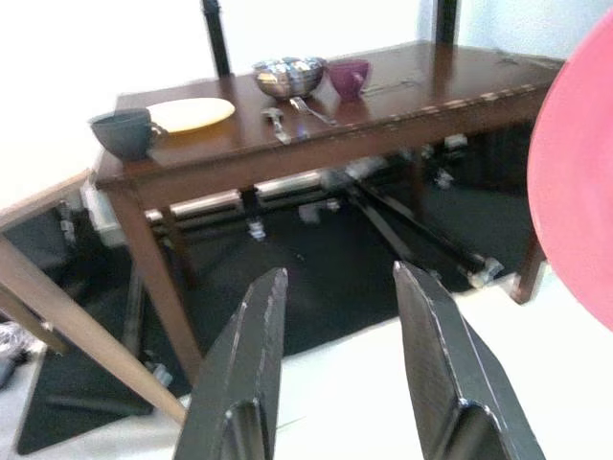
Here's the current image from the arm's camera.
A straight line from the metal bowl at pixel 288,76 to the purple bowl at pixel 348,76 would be 12cm long.
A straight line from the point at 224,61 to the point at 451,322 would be 125cm long.
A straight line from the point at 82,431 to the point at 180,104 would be 79cm long.
